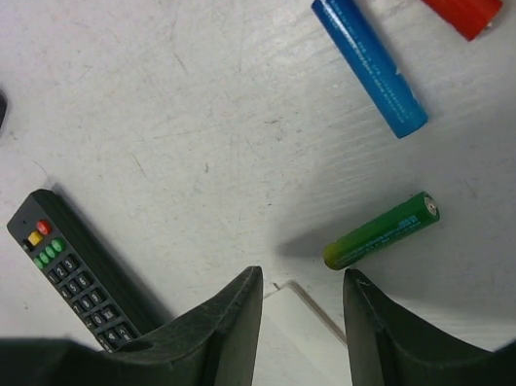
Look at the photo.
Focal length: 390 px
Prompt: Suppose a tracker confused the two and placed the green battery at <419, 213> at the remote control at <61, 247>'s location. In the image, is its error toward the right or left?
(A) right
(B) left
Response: (B) left

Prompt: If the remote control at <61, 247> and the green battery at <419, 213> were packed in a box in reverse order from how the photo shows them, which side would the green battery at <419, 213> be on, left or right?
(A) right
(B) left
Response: (B) left

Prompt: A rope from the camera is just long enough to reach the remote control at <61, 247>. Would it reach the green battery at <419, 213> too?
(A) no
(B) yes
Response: (B) yes

